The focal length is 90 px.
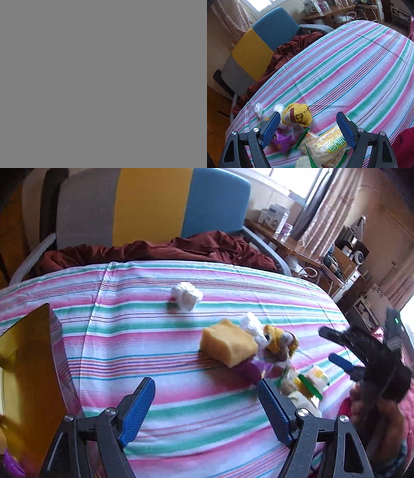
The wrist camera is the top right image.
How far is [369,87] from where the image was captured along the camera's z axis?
0.544ft

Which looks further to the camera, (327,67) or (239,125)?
(239,125)

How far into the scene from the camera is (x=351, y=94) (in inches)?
7.06

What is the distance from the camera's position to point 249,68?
0.74 meters

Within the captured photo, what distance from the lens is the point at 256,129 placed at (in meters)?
0.07

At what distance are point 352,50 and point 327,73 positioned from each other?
12.6cm

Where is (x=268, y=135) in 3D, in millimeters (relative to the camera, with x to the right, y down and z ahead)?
(-44, 52, 68)

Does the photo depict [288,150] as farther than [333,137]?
Yes

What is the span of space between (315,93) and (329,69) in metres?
0.09

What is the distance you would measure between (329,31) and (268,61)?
663mm

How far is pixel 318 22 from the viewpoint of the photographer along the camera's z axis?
0.99 metres

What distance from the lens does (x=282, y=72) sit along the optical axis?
1.194ft

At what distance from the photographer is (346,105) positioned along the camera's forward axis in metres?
0.17

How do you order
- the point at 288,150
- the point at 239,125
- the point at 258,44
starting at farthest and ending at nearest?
the point at 258,44, the point at 239,125, the point at 288,150

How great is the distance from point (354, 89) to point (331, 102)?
0.215ft

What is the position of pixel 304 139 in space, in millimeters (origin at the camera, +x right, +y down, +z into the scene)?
(-13, 119, 153)

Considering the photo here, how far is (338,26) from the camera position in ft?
2.34

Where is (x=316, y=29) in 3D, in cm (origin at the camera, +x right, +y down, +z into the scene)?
(4.8, -38.8, 51.4)

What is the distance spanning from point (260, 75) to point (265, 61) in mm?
179

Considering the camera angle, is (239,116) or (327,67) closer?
(327,67)

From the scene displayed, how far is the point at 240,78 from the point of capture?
0.75 meters

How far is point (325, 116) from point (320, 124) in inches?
0.90

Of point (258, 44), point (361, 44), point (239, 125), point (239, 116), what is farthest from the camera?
point (258, 44)
